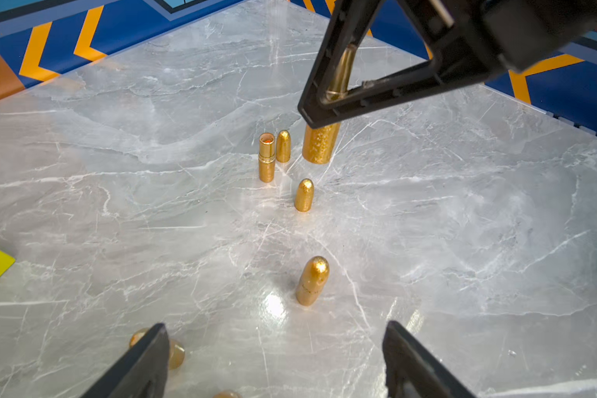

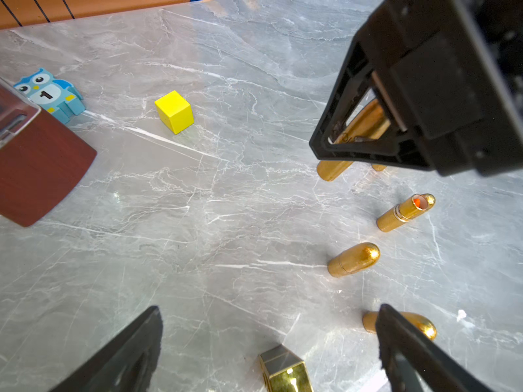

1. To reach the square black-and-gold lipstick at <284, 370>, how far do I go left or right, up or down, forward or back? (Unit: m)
right by 0.009 m, down by 0.067 m, forward by 0.013 m
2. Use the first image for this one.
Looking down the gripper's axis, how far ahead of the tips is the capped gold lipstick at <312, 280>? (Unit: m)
0.078 m
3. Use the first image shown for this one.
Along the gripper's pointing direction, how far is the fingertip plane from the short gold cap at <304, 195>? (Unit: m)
0.178 m
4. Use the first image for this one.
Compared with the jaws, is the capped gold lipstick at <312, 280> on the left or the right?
right
